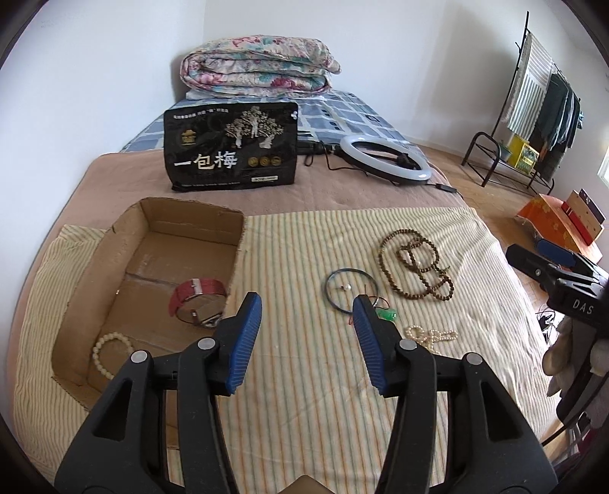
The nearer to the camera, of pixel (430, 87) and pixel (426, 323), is pixel (426, 323).
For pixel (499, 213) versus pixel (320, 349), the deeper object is pixel (499, 213).
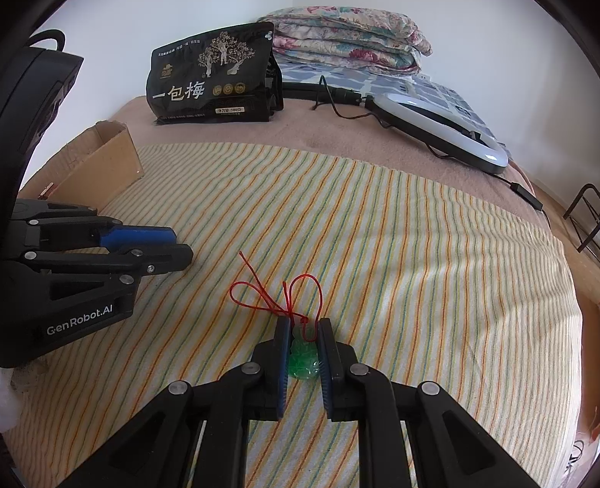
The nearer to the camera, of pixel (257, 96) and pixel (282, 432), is pixel (282, 432).
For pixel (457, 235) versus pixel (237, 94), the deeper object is pixel (237, 94).
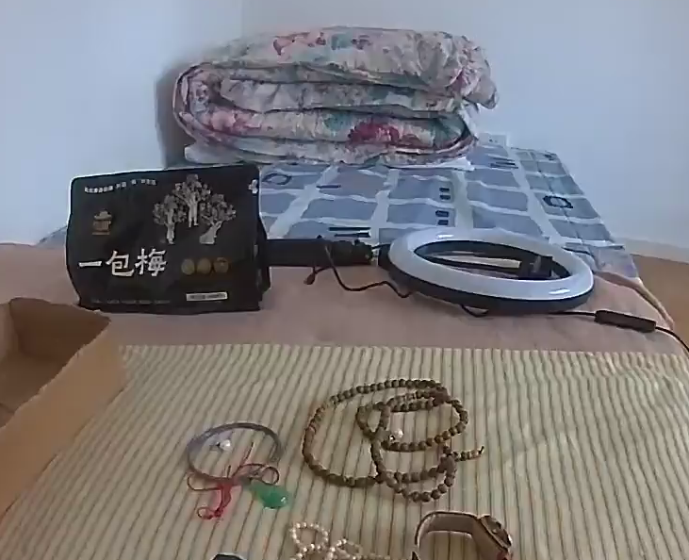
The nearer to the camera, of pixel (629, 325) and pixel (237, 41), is pixel (629, 325).
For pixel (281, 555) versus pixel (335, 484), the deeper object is pixel (335, 484).
